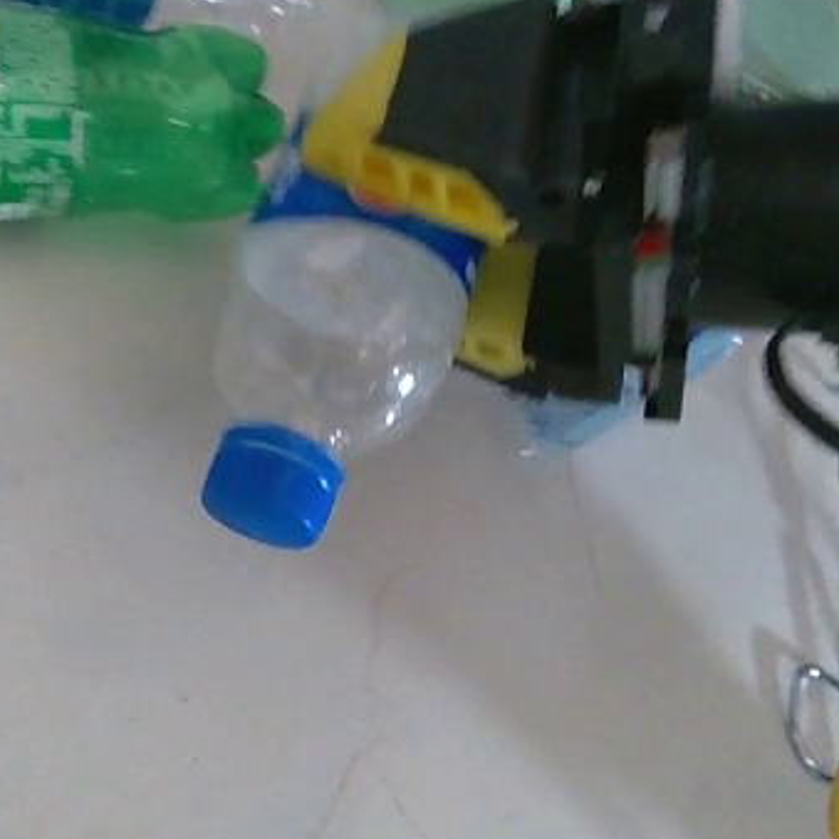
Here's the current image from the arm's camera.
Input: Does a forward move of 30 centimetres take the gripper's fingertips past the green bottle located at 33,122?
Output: Yes
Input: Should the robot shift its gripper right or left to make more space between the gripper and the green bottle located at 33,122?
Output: Right
